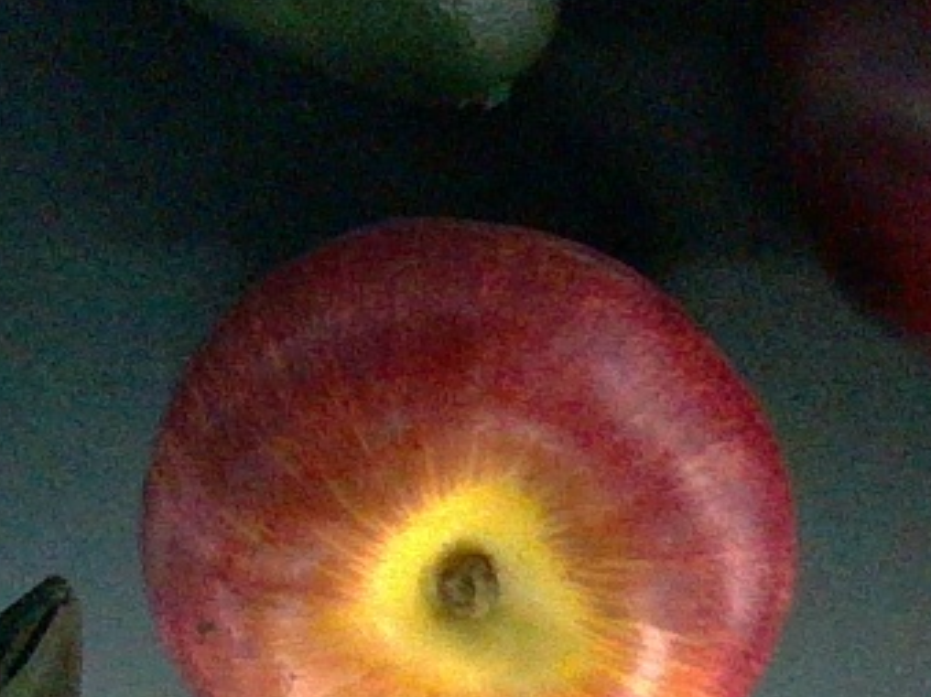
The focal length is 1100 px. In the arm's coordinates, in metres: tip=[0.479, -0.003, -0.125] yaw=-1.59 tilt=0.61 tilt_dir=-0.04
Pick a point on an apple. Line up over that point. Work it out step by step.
Apple: pixel (468, 530)
Where the gripper would land: (509, 603)
Gap right in the picture ~ -0.004 m
Gap up in the picture ~ 0.008 m
Picture right, in the arm's axes = (cos(yaw), sin(yaw)) = (cos(-1.59), sin(-1.59)) = (-0.019, -1.000)
Picture up, in the arm's axes = (-sin(yaw), cos(yaw)) = (1.000, -0.019)
Move = gap right * picture right + gap up * picture up = -0.004 * (-0.019, -1.000) + 0.008 * (1.000, -0.019) = (0.008, 0.004) m
Goal = tip + move = (0.479, -0.003) + (0.008, 0.004) = (0.487, 0.001) m
Length of the move = sqrt(0.008**2 + 0.004**2) = 0.009 m
Already lined up (within 0.02 m)? 0.009 < 0.02, so yes
